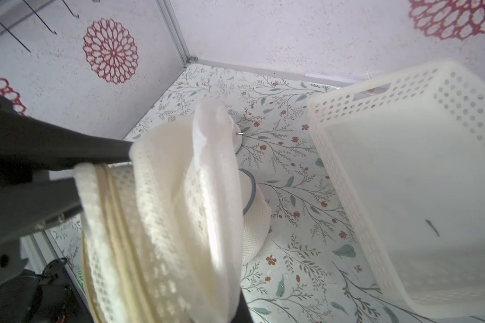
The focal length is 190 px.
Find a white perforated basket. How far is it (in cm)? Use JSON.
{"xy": [399, 130], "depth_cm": 38.3}
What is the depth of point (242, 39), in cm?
60.3
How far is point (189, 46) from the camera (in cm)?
75.9
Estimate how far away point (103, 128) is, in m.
0.667
